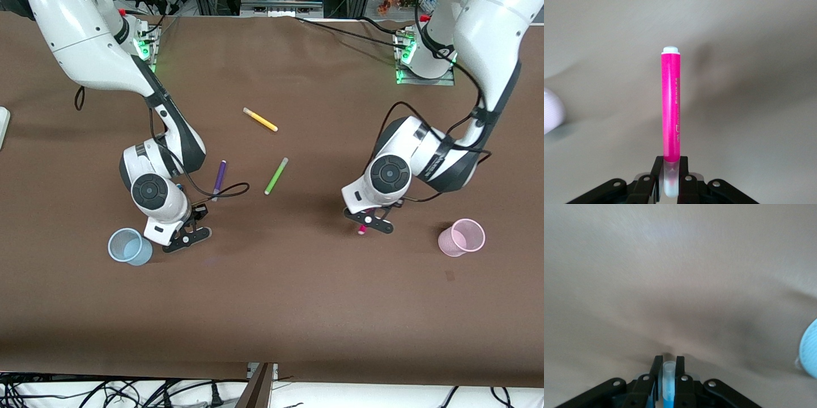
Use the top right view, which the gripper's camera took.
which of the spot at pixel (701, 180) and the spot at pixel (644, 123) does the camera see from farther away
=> spot at pixel (644, 123)
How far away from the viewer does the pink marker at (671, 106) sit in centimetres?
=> 13.6
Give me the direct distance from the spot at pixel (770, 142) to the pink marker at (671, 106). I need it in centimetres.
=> 18.5
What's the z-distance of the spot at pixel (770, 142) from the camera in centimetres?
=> 24.3
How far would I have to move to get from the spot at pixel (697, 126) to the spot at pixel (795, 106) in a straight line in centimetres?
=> 13.3
